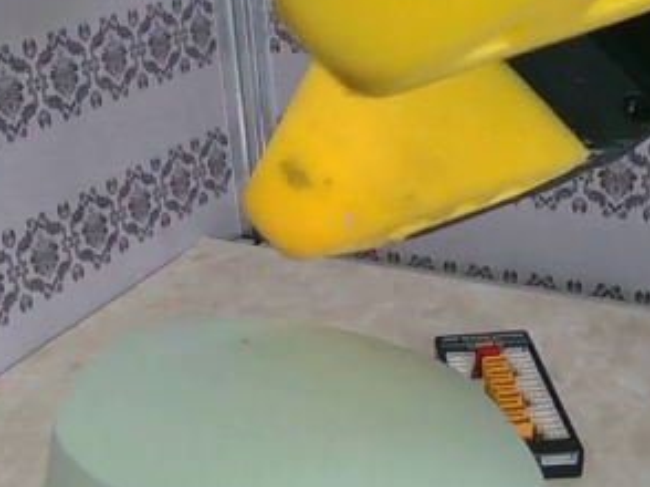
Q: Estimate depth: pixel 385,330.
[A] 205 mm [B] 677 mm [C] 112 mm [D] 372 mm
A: B
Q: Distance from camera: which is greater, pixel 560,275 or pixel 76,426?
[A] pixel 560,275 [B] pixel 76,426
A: A
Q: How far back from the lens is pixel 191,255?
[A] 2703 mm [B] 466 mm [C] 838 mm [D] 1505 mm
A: C
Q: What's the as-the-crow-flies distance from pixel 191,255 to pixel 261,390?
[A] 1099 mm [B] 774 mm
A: B
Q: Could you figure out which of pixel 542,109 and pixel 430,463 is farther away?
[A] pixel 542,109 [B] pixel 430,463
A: A
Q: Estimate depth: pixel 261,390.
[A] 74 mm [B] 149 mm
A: A
